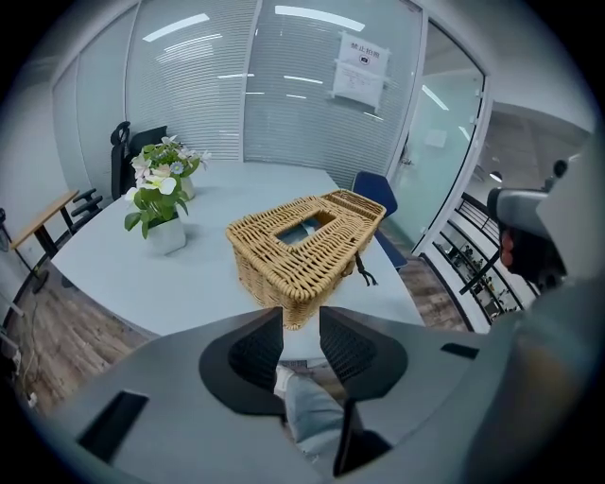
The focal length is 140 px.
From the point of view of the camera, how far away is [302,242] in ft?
0.516

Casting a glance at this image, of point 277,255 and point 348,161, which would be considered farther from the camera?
point 348,161

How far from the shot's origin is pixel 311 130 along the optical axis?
0.781m

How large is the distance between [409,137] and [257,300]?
2515 millimetres

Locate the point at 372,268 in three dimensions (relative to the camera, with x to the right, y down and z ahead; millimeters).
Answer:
(145, 61, 269)

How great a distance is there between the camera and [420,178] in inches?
57.15

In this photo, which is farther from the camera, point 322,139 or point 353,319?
point 322,139

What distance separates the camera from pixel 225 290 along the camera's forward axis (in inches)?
7.57

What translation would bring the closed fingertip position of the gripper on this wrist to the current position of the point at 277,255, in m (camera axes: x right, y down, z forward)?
(-0.032, -0.037, 0.029)

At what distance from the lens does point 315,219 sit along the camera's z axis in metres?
0.225

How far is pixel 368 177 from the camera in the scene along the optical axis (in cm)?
83.3

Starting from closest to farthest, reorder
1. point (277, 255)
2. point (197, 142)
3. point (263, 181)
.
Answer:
point (277, 255), point (263, 181), point (197, 142)

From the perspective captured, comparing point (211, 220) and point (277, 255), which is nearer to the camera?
point (277, 255)

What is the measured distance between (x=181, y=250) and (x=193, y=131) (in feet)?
3.260

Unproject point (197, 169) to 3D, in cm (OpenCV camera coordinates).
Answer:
(-59.1, -39.4, 65.4)

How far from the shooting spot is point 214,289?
0.620ft

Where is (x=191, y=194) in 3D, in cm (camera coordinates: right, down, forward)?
(-35.7, -14.6, 38.4)

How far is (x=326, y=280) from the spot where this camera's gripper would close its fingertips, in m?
0.026

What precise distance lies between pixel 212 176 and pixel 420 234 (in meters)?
2.156

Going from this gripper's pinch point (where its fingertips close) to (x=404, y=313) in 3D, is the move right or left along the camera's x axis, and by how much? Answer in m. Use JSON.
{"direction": "right", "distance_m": 0.167}

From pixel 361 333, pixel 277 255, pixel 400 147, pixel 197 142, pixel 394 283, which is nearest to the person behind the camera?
pixel 361 333

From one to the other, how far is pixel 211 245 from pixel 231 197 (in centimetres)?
23.2

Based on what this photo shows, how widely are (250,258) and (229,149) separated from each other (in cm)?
100.1

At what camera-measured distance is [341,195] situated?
1.168 feet

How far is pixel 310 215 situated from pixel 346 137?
92.8cm

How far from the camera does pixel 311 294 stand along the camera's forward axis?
0.365 feet

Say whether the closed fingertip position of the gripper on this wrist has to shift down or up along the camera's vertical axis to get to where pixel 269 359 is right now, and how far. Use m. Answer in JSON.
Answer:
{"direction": "down", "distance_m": 0.034}
